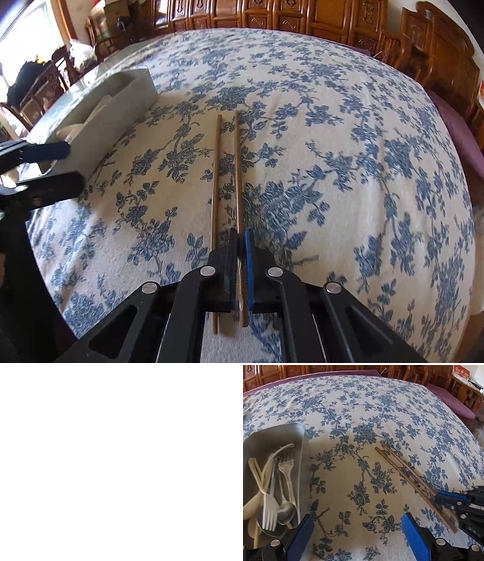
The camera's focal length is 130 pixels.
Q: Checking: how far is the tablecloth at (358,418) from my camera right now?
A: 30.6 cm
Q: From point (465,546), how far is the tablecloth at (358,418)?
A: 34.3 cm
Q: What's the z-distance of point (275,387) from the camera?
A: 46.4 cm
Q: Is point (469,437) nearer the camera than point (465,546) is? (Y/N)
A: N
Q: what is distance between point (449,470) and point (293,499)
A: 29.3 cm
